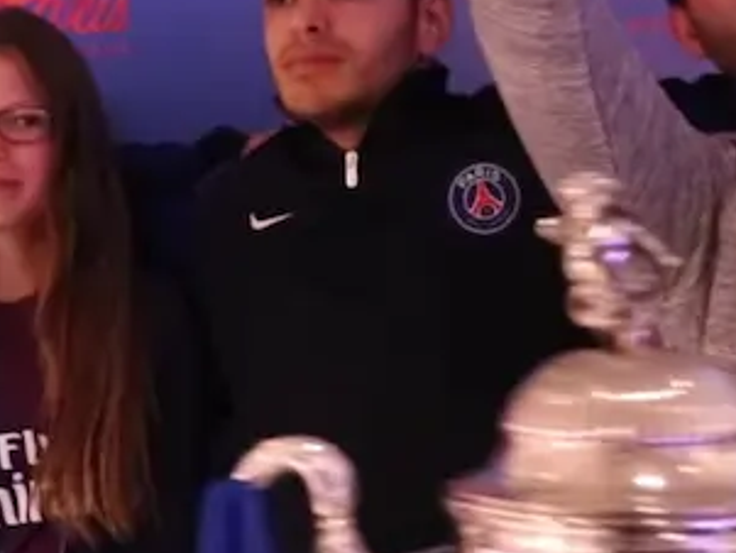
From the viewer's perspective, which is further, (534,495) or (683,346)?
(683,346)

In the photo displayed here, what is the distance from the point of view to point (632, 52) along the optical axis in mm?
1118

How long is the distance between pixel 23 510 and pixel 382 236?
420mm

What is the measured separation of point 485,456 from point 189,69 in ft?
2.27

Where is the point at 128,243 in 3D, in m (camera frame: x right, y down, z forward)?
(-0.24, -0.03, 1.52)

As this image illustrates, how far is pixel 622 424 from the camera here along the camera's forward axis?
609 millimetres

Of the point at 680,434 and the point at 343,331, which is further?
the point at 343,331

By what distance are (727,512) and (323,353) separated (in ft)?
2.71

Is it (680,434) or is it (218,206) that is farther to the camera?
(218,206)

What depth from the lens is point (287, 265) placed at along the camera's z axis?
4.73 feet

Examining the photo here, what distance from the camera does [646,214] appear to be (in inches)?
46.8

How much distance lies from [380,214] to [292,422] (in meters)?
0.21

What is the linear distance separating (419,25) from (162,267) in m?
0.37

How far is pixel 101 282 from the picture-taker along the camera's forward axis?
4.84 feet

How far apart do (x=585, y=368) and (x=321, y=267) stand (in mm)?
793

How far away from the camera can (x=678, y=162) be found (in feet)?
3.95

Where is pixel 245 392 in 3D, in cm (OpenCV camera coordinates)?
(-12, 11, 145)

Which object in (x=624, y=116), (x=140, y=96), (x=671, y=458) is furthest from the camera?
(x=140, y=96)

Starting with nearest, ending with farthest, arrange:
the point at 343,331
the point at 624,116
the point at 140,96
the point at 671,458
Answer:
the point at 671,458, the point at 624,116, the point at 343,331, the point at 140,96

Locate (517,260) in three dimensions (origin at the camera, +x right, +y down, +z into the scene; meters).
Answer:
(0.14, -0.02, 1.43)

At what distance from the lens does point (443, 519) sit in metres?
1.33

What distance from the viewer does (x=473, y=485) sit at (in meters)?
0.63

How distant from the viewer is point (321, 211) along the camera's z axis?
1.44 metres
